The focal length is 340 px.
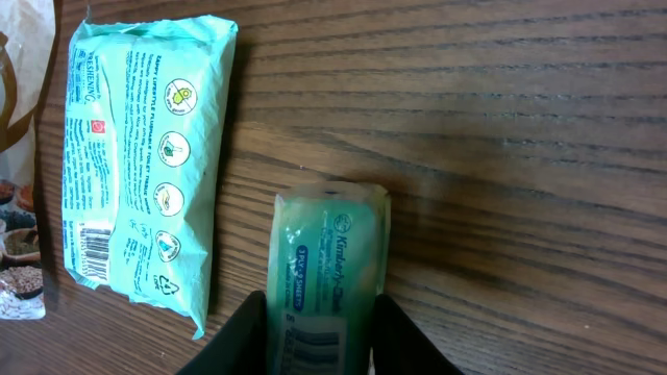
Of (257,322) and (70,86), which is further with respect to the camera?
(70,86)

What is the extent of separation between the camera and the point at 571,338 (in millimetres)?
104

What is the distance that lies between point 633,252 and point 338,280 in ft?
0.29

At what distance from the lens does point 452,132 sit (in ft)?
0.37

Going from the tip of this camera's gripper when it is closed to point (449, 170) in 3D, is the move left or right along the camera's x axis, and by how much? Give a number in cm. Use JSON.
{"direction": "right", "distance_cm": 4.0}

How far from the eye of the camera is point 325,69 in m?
0.13

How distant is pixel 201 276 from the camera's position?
0.14 metres

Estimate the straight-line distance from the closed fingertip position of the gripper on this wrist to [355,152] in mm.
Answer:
57

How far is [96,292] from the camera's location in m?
0.18

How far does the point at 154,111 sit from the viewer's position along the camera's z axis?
125mm

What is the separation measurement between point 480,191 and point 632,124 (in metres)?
0.04

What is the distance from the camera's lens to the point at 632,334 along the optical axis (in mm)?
99

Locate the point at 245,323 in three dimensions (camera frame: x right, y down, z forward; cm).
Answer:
(-1.9, 3.0, 7.4)

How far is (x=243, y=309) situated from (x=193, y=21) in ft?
0.34

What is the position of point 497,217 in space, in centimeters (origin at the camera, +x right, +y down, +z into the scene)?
(5.4, 1.0, 11.0)

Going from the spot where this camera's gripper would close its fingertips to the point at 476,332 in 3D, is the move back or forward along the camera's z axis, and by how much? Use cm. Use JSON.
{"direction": "forward", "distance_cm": 1.9}

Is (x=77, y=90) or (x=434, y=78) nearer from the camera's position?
(x=434, y=78)

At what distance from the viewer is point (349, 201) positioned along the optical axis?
7.8 centimetres

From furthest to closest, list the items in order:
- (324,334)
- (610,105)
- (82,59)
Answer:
(82,59), (610,105), (324,334)

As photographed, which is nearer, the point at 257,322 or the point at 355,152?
the point at 257,322

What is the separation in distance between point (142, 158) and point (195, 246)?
4.0 cm

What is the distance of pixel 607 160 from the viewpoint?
98mm

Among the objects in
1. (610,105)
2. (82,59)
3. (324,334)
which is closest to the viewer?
(324,334)

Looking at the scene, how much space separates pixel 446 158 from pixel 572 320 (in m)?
0.06

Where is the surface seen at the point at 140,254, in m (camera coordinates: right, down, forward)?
(-0.081, 0.029, 0.142)

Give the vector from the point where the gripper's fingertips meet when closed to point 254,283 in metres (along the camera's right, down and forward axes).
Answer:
(-0.032, 0.007, 0.049)
